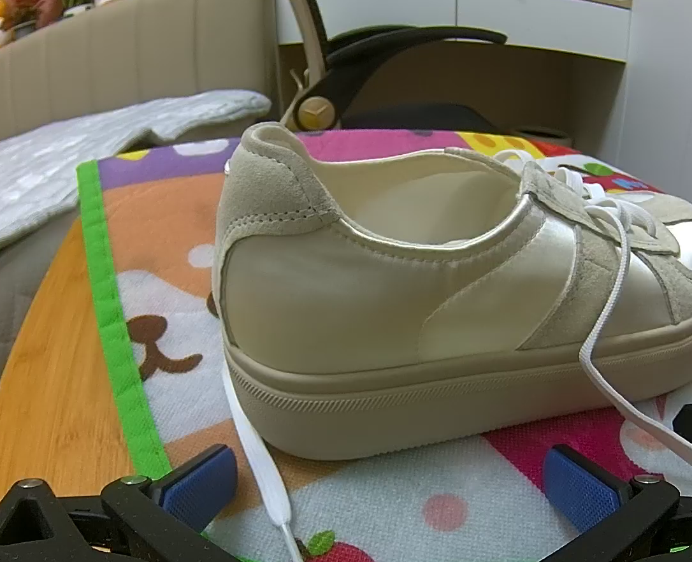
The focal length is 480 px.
Point (71, 92) and the wooden table seen at (51, 374) are 1.299m apart.
Looking at the wooden table seen at (51, 374) and point (71, 92), the camera sits closer to the wooden table seen at (51, 374).
Point (232, 400) lies at a distance from point (280, 176) of about 0.085m.
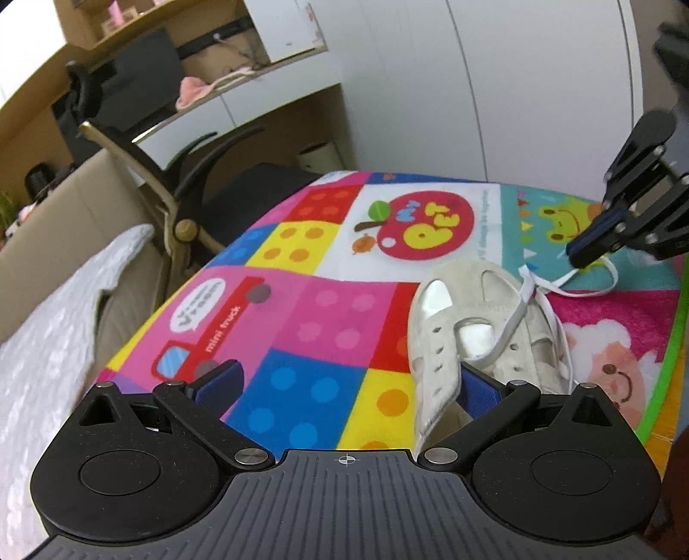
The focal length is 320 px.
The white wardrobe seen at (517, 86) and the cream-white sneaker seen at (470, 328) are 0.567m apart.
Looking at point (542, 257) and the cream-white sneaker seen at (470, 328), the camera sits closer to the cream-white sneaker seen at (470, 328).
The office chair seen at (247, 194) lies at a distance from the colourful play mat seen at (327, 310) of about 0.818m.
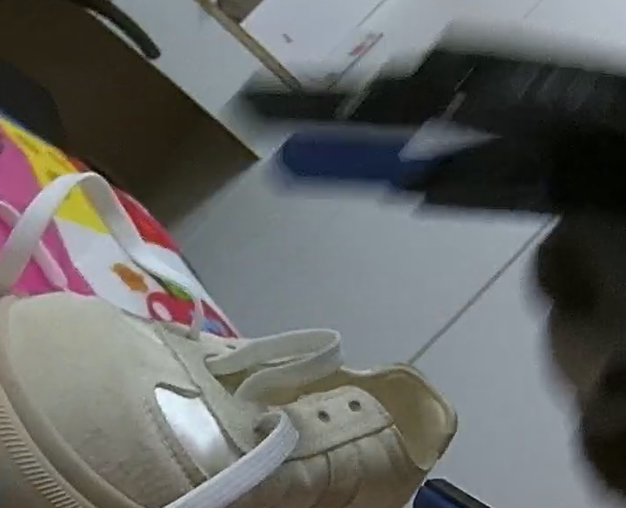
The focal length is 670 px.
Point (216, 131) and point (189, 175) are 0.133m apart.
Looking at point (185, 130) and the shoe seen at (160, 439), the camera sits closer to the shoe seen at (160, 439).
The shoe seen at (160, 439) lies at a distance from point (313, 21) of about 1.426m.
